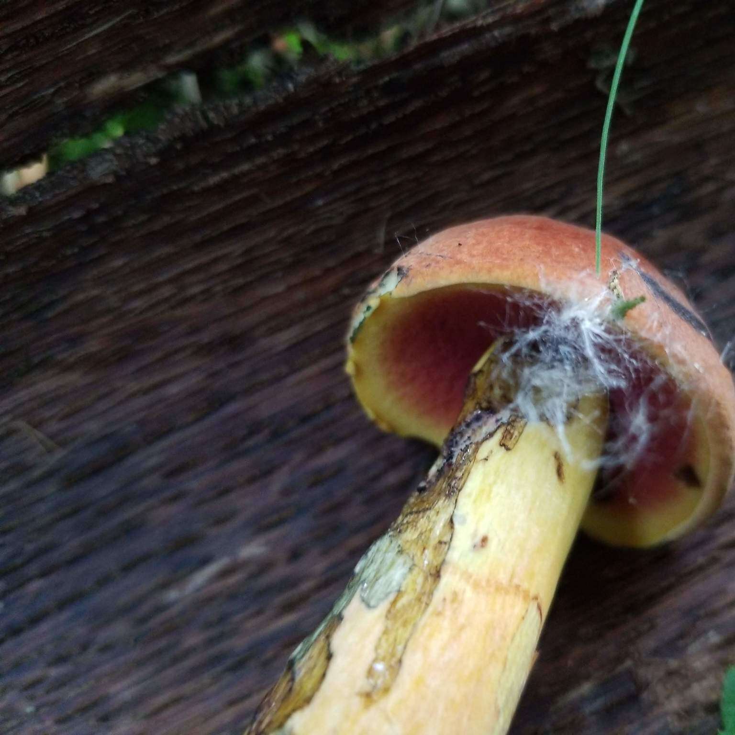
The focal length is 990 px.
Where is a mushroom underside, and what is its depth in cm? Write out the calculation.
Position in the image: (445, 357)
Edges: (365, 318), (704, 483)
Size in pixels = √((704 − 365)² + (483 − 318)²) = 377 px
Real size ≈ 5.0 cm
Depth = focal length × real size ÷ size in pixels = 990 × 5.0 ÷ 377 = 13.1 cm
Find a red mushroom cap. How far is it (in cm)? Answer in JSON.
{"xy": [482, 304], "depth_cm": 12.7}
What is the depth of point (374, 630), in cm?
10.5
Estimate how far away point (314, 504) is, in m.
0.149
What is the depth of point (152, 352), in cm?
14.9
